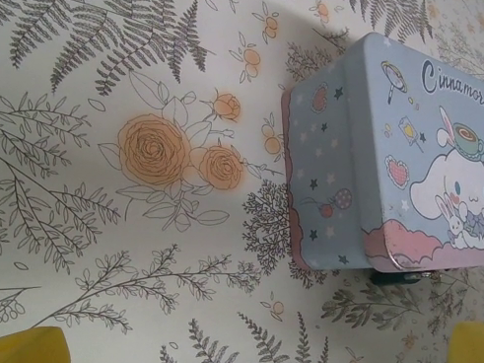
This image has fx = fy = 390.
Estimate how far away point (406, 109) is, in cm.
21.1
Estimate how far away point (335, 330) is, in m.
0.253
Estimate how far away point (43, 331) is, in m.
0.087
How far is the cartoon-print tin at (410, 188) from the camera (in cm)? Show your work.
Real size ≈ 12.7 cm
Endpoints: (400, 43), (416, 270)
Size in the image = √((416 - 400)² + (270 - 43)²) = 228 px
Distance = focal length · real size / size in the image = 390 · 12.7 / 228 = 21.7 cm
